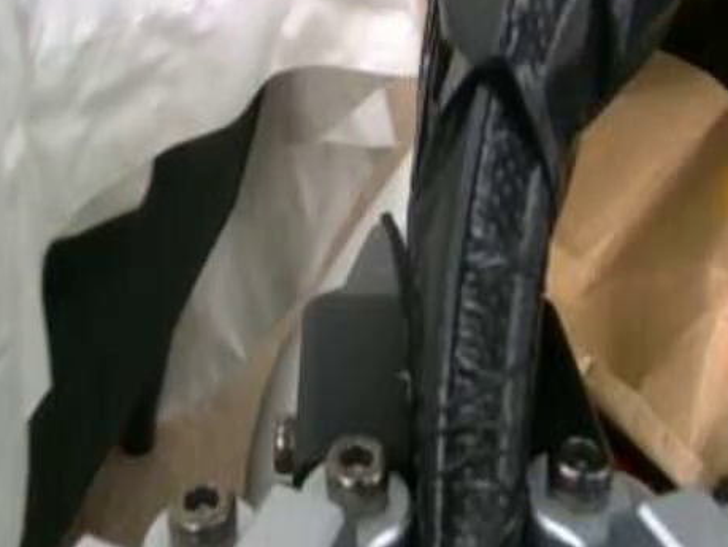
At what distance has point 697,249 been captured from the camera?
0.151 m

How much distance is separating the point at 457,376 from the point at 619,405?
0.072 metres

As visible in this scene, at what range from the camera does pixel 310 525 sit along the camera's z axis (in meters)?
0.077

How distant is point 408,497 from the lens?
8.6 cm

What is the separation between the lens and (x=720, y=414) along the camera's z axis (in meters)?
0.141

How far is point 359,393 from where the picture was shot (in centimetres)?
9.6

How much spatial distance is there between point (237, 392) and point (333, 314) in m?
0.564

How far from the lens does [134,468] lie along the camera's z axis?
1.933 ft

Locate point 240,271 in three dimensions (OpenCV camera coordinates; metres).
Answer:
(-0.083, -0.001, 0.517)

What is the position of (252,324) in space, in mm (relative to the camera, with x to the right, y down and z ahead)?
(-77, 27, 533)

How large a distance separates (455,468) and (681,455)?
0.074 metres

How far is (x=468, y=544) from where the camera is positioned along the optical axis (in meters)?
0.078

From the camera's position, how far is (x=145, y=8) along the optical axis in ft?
0.694

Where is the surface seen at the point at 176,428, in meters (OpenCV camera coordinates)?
(-0.151, 0.094, 0.619)

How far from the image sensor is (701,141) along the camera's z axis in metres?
0.167

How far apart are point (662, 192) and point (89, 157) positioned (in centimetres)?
14.5
